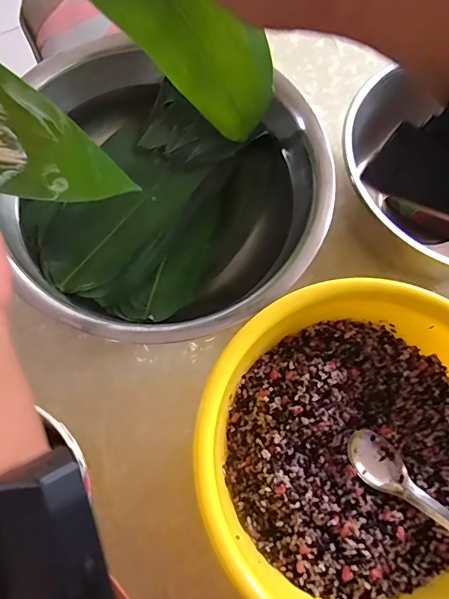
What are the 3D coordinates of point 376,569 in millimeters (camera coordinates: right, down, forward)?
(121, 220, 353)

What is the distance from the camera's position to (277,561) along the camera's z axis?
352mm

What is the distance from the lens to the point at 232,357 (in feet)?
1.134

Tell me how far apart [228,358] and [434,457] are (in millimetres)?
212

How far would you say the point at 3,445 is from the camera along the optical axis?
16.5 centimetres

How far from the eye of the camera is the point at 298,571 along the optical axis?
0.348m

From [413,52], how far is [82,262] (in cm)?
32.1

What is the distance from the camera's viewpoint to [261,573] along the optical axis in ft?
1.046

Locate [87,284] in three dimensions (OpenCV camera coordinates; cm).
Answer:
(-13.4, -1.3, 40.2)

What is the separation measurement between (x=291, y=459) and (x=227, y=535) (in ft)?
0.331

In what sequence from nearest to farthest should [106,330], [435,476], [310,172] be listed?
[106,330], [435,476], [310,172]

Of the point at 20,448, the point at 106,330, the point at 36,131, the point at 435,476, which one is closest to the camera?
the point at 20,448

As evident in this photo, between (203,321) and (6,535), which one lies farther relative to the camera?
(203,321)

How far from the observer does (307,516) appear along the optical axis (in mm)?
356

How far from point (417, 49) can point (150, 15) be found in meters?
0.178

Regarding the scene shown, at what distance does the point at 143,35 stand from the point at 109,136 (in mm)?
195

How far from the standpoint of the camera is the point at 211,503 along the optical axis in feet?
1.009

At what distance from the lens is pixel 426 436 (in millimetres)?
406

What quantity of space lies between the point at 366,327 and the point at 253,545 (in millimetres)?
217

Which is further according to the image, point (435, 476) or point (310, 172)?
point (310, 172)

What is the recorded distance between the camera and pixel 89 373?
0.424 m

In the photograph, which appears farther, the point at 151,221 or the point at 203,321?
the point at 151,221

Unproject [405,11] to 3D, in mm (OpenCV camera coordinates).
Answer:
(70, -114, 177)
